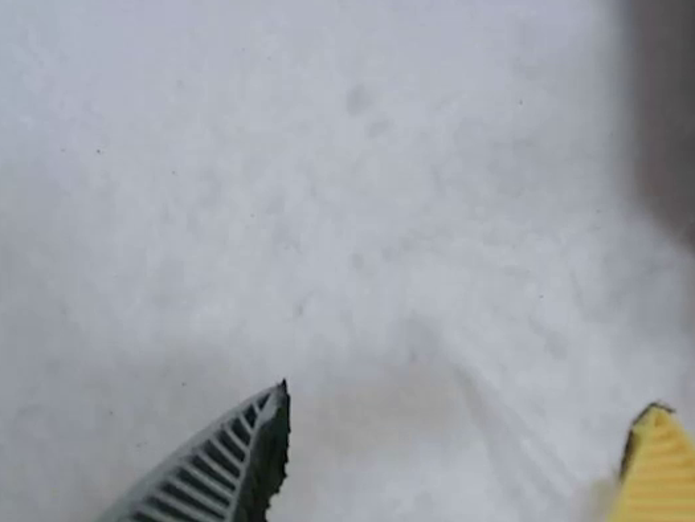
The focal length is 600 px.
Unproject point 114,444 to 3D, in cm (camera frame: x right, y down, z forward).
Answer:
(-6.7, 5.3, 17.0)

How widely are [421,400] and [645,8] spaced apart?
166 millimetres

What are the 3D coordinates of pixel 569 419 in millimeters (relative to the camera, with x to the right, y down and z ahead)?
(65, 46, 177)

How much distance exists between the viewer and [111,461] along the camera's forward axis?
169 millimetres

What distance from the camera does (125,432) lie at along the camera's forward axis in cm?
17.1

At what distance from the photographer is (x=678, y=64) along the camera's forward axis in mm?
218

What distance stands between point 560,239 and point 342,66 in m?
0.10

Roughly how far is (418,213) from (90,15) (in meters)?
0.14

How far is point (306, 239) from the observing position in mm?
191

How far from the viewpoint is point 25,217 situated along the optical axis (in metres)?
0.19

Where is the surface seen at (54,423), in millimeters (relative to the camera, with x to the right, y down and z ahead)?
(-86, 47, 172)

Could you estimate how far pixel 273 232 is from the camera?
19.2 cm

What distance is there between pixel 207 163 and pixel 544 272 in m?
0.11

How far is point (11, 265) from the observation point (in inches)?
7.31

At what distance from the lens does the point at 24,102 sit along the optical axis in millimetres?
203

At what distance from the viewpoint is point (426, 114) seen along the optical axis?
0.21 meters

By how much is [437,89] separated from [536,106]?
34 mm

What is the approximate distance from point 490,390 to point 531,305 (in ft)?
0.10
